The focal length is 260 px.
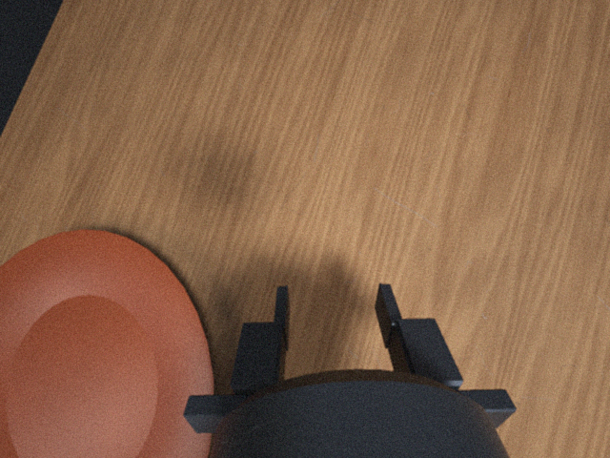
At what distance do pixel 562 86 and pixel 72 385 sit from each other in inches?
15.80

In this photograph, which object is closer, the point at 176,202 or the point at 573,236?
the point at 573,236

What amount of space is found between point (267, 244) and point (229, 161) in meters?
0.07

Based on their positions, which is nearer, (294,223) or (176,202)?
(294,223)

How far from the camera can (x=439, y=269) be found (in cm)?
16.7

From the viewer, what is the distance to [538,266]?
6.16 inches

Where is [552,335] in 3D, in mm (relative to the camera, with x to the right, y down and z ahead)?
(140, 60, 150)

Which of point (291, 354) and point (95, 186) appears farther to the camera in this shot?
point (95, 186)

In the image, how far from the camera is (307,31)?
0.21 meters

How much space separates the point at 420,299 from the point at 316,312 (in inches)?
2.63

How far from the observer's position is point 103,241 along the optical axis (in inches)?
7.91

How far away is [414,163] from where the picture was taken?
18.0cm

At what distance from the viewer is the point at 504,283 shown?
158 millimetres

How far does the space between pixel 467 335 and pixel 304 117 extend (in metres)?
0.18

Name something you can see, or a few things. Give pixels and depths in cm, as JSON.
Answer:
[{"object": "plate", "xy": [97, 352], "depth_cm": 19.9}]

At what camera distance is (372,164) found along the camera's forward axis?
18.6 centimetres

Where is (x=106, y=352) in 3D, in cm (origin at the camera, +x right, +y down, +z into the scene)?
(-14.9, 9.3, 19.8)

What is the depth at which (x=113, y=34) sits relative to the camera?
255 millimetres
